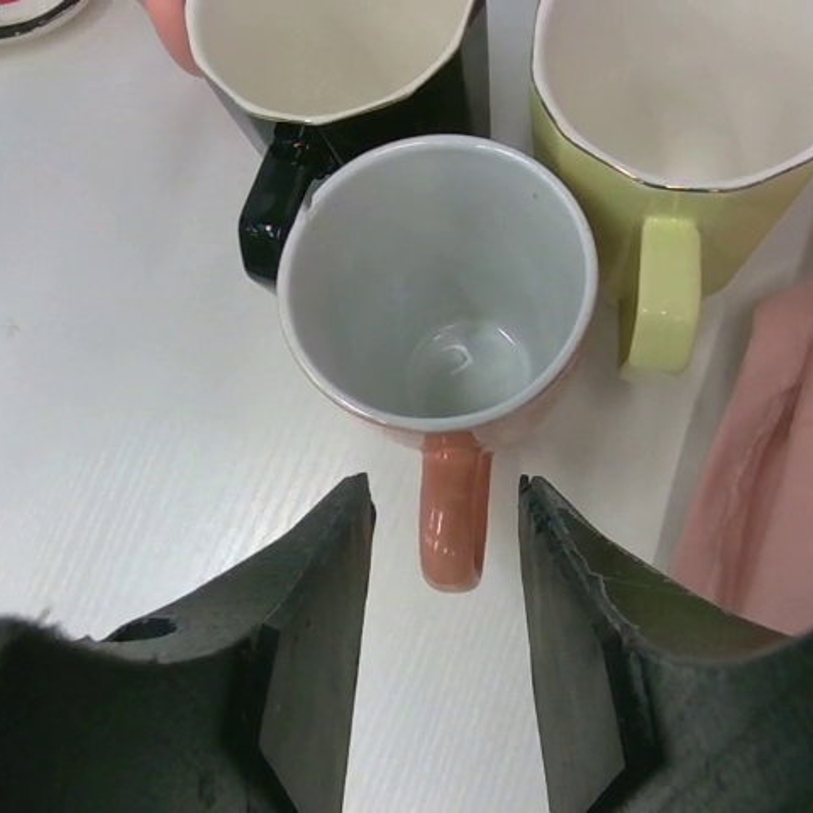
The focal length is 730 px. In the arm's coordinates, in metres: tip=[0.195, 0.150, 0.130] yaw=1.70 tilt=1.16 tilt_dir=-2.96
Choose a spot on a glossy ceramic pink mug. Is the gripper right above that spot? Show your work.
Glossy ceramic pink mug: pixel (436, 288)
Going straight down, the gripper lands at: (466, 518)
Offset right in the image ≈ -0.013 m
Offset up in the image ≈ 0.082 m
Image right, in the arm's axes = (cos(yaw), sin(yaw)) = (cos(1.70), sin(1.70)) = (-0.129, 0.992)
Image up, in the arm's axes = (-sin(yaw), cos(yaw)) = (-0.992, -0.129)
Move = offset right * image right + offset up * image up = -0.013 * (-0.129, 0.992) + 0.082 * (-0.992, -0.129) = (-0.080, -0.023) m
Goal = tip + move = (0.195, 0.150) + (-0.080, -0.023) = (0.115, 0.127) m
Length of the move = sqrt((-0.080)^2 + (-0.023)^2) = 0.083 m
Lined up (within 0.02 m)? 0.083 >= 0.02, so no
